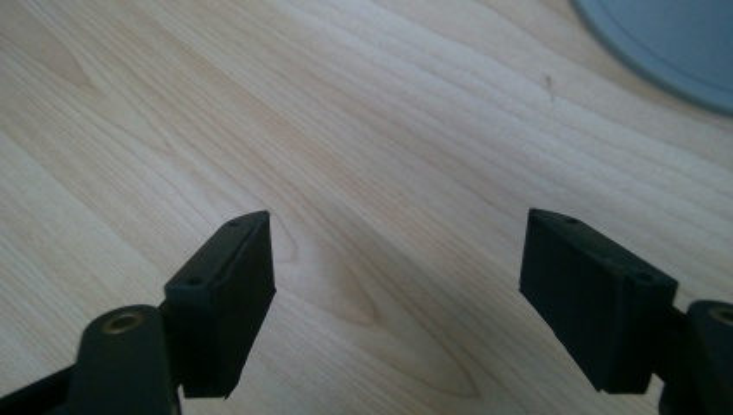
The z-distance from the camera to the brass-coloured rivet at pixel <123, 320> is 6.4 centimeters.
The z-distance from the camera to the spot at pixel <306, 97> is 14.7 centimeters.
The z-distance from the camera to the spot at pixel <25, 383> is 14.7 centimeters.
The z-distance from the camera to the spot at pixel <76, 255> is 15.1 centimeters.
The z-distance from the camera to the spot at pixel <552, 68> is 13.6 centimeters.
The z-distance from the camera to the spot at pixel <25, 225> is 15.6 centimeters.
